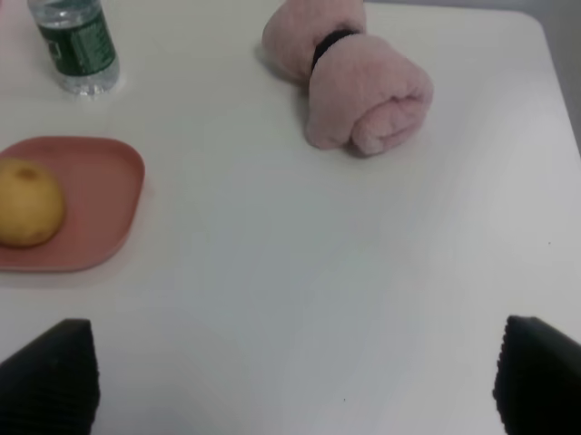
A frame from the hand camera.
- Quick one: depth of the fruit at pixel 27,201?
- It's about 41.0 centimetres away.
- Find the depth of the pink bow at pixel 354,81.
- 46.5 centimetres.
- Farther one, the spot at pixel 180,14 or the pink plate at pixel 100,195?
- The spot at pixel 180,14 is further.
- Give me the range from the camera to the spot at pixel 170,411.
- 37.1 centimetres from the camera.
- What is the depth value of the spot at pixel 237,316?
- 41.4 centimetres, roughly.
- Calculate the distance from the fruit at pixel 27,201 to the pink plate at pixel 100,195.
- About 7.1 centimetres, straight-line.
